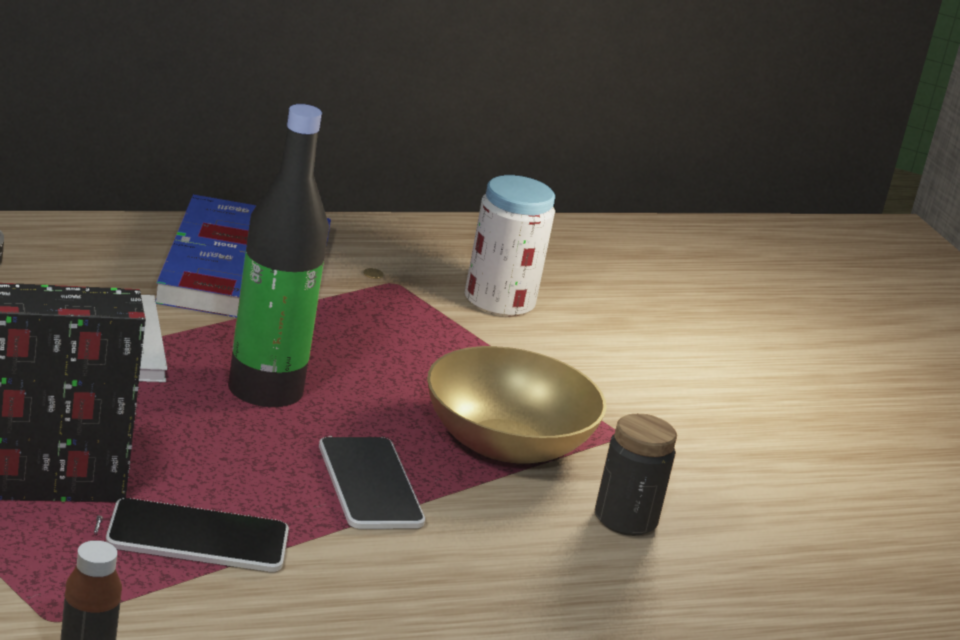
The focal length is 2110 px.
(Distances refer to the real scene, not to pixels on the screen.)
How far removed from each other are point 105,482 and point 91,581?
9.96 inches

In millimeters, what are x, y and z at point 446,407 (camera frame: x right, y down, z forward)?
(-32, 84, 2025)

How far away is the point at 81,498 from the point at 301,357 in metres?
0.294

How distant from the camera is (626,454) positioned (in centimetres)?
195.1

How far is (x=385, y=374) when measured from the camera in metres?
2.186

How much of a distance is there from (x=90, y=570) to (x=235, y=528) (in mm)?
256

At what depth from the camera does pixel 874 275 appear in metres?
2.630

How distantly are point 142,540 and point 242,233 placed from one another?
2.005 feet

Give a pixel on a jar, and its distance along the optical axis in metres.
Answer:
(636, 474), 1.952 metres

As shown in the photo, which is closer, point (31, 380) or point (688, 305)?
point (31, 380)

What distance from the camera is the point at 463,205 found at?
8.869ft

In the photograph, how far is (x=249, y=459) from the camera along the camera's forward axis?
199.2 centimetres

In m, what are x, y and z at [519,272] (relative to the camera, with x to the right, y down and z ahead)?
(0.043, -0.052, 2.324)

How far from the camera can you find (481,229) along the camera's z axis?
2323mm

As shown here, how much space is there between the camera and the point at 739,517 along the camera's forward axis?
205.3 cm

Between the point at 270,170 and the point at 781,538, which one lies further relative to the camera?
the point at 270,170

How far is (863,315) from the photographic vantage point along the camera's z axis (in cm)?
251.9

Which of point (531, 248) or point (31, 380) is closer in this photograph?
point (31, 380)
